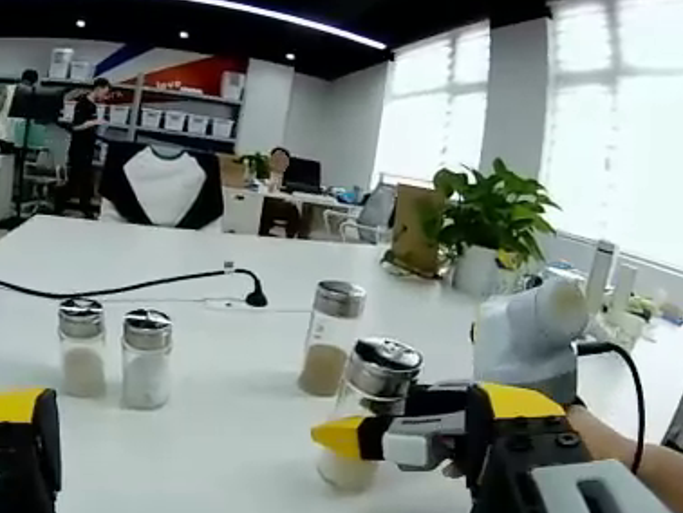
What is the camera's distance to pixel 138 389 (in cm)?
29.2

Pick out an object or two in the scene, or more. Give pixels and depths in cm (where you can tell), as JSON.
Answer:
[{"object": "potted plant", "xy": [497, 212], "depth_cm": 90.8}, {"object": "black cable", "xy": [109, 291]}]

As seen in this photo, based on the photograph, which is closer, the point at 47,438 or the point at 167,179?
the point at 47,438

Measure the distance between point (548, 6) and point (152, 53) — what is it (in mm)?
4915

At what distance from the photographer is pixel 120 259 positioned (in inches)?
26.77

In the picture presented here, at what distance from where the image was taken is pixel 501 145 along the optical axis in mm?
2782

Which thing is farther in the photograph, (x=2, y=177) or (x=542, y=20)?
(x=2, y=177)

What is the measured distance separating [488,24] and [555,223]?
1858 millimetres

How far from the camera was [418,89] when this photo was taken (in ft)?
12.506

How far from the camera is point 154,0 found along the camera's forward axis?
3.405 meters

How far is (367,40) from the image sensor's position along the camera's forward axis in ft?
12.006

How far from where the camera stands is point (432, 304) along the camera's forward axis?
2.764 ft

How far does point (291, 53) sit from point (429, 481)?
5660mm

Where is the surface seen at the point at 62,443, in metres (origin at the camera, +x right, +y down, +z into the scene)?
(-0.211, 0.159, 0.215)

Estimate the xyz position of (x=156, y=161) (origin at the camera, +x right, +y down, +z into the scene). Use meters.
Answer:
(-0.654, -0.337, 1.207)

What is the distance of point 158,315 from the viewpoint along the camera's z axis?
30.9 cm

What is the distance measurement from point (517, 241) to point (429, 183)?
2.800 metres

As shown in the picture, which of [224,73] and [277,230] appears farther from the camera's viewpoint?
[224,73]
